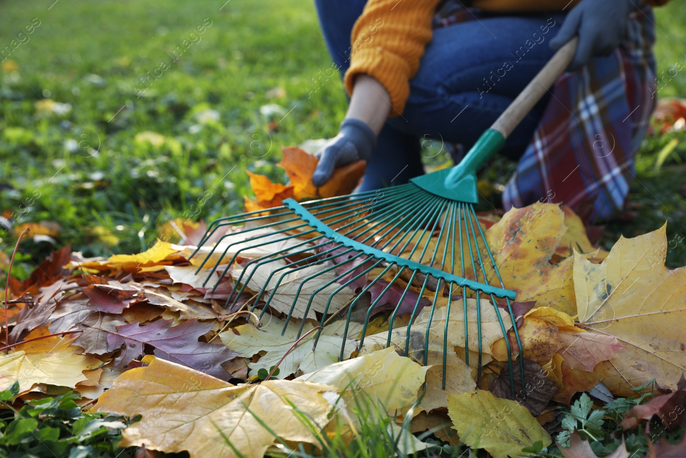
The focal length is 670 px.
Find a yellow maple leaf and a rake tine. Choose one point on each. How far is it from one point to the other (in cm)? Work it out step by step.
Yellow maple leaf: pixel (437, 352), depth ≈ 73.6 cm
Rake tine: pixel (494, 305), depth ≈ 75.0 cm
Difference across the image ≈ 8.3 cm
Depth difference = 75.0 − 73.6 = 1.4 cm
Straight-line distance = √(difference across the image² + depth difference²) = √(8.3² + 1.4²) = 8.4 cm
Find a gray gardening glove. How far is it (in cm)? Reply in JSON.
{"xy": [344, 149], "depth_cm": 100.5}
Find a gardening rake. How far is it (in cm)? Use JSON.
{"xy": [386, 241], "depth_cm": 89.1}
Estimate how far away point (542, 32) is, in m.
1.134
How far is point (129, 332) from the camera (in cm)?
78.1
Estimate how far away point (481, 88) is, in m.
1.147
